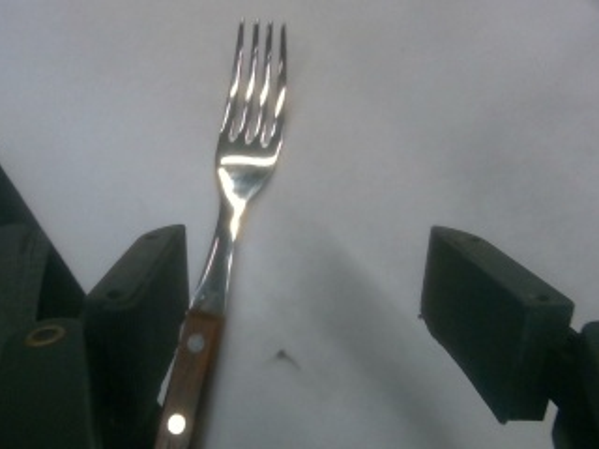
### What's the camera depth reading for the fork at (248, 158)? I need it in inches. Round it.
6 inches

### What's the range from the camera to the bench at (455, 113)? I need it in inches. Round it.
6 inches

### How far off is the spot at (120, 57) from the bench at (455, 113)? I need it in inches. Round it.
5 inches

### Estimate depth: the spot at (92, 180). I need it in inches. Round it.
6 inches

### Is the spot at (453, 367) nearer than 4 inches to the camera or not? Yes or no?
No

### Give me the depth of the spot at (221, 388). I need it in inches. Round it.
6 inches

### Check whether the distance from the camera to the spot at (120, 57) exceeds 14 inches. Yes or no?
No

